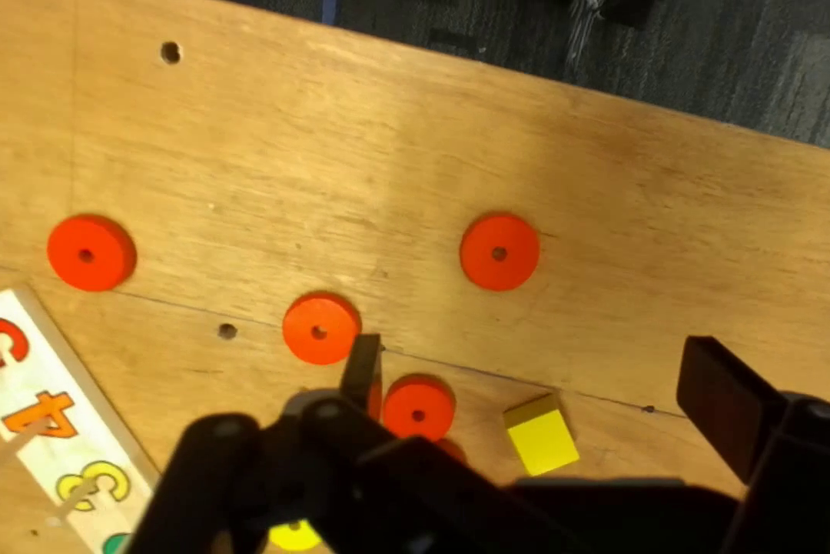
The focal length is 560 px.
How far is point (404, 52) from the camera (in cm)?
24.1
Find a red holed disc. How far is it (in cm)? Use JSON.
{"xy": [419, 404], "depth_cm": 28.4}
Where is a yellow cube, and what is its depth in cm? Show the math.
Location: (542, 437)
Edge pixels: (527, 401), (552, 469)
Size in pixels = √((552 − 527)² + (469 − 401)²) = 72 px
Real size ≈ 3.6 cm
Depth = focal length × real size ÷ size in pixels = 560 × 3.6 ÷ 72 = 28.0 cm
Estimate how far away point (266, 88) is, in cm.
24.6
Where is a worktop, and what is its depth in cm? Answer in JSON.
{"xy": [395, 161], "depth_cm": 25.5}
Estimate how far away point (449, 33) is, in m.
1.038
